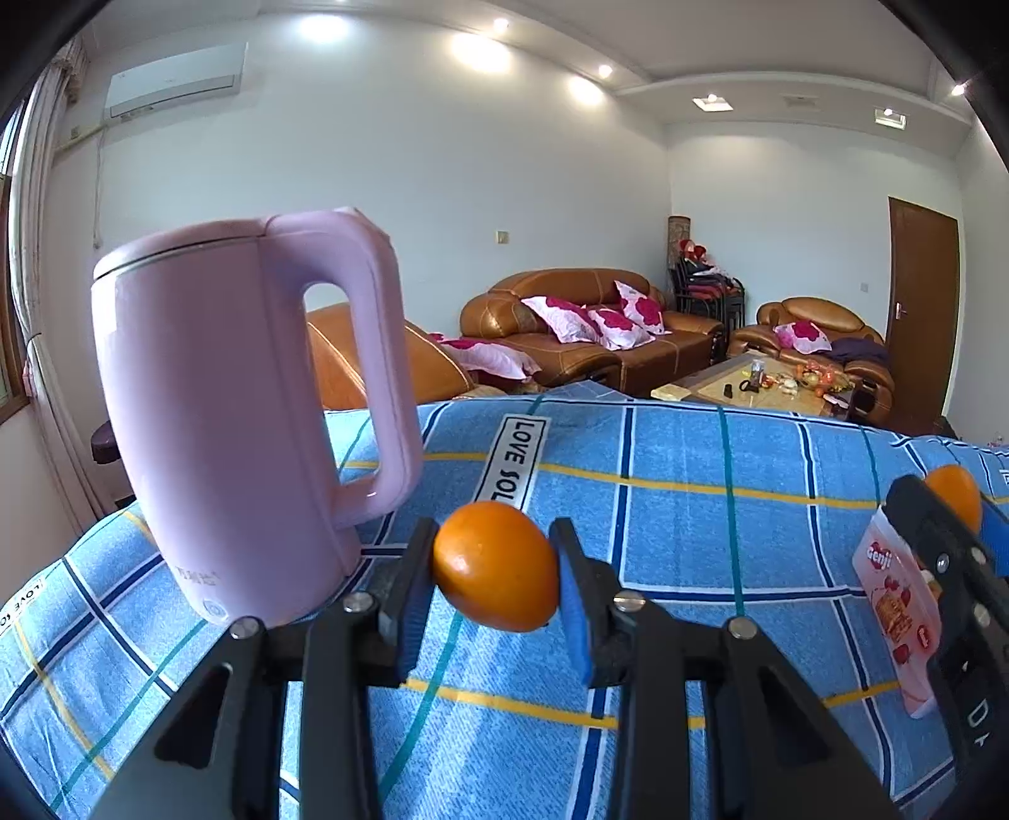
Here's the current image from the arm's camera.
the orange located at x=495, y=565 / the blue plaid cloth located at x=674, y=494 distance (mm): 187
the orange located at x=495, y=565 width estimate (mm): 34
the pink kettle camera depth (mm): 124
